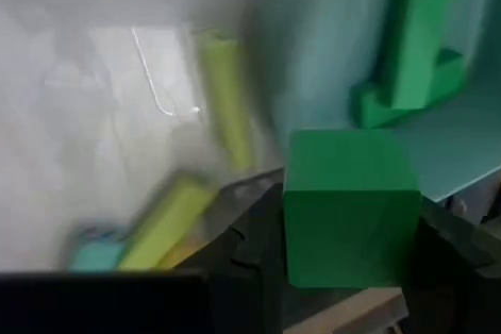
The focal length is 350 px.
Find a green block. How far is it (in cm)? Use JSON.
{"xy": [351, 205], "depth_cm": 7.8}
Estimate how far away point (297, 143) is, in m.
0.098
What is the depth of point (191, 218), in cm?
22.8
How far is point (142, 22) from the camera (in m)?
0.166
